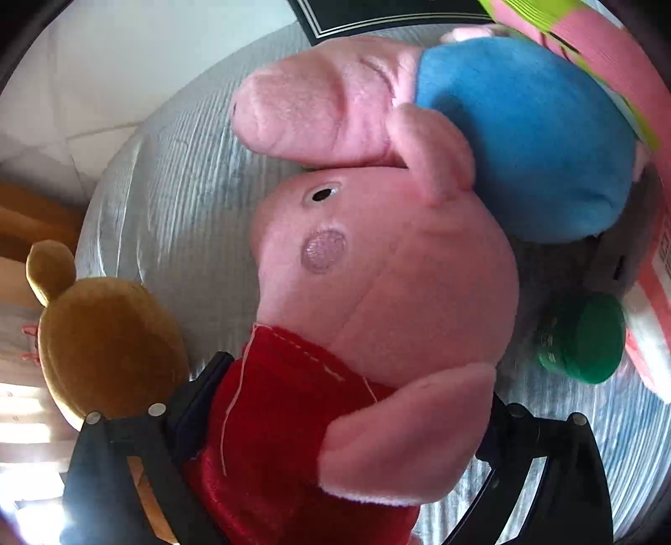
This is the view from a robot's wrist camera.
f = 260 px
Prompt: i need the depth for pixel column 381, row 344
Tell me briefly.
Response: 7 centimeters.

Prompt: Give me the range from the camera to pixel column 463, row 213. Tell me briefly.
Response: It's 7 centimeters away.

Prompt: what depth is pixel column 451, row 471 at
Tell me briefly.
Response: Approximately 5 centimeters.

